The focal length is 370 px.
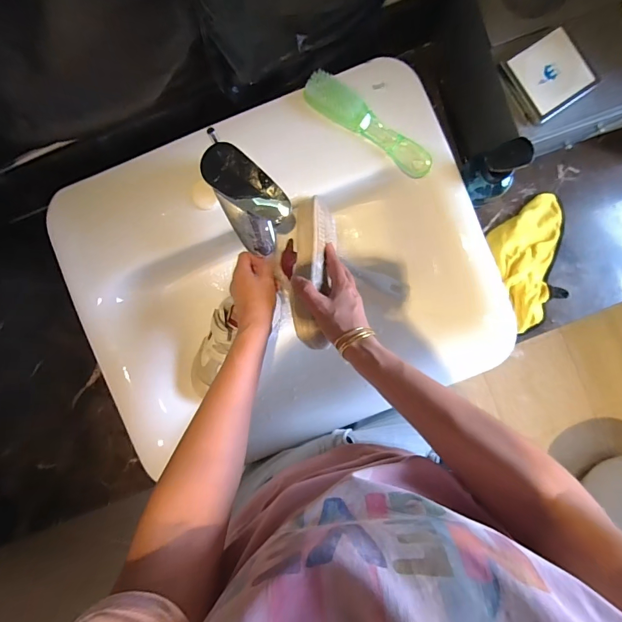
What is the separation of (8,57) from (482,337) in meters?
0.565

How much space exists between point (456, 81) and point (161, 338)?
57.3 centimetres

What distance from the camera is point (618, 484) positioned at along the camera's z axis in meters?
1.047

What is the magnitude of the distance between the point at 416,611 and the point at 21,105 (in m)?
0.487

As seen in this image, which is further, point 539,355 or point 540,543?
point 539,355

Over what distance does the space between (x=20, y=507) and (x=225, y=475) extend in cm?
58.2

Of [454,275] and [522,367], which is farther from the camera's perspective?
[522,367]

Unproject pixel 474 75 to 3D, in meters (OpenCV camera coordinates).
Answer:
(0.218, -0.315, 0.494)

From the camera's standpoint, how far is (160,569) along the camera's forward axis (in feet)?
0.821

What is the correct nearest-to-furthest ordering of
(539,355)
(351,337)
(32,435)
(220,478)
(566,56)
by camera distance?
(220,478) < (351,337) < (566,56) < (32,435) < (539,355)

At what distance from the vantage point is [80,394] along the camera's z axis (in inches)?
23.95

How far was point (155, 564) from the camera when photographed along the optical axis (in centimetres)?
25.4

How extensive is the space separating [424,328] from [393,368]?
7.84 inches

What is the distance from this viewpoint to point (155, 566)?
0.826 ft

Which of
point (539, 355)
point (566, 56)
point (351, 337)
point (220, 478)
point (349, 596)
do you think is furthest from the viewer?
point (539, 355)

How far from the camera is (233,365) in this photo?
1.229 ft

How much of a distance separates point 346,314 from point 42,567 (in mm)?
741

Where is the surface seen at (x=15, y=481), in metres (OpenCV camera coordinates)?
(-0.508, 0.293, 0.635)

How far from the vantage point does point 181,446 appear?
1.085 feet

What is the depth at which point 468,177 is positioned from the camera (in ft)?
1.632

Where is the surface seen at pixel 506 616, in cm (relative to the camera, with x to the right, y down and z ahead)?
(8.6, 13.4, 16.2)

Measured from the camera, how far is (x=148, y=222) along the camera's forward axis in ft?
1.796
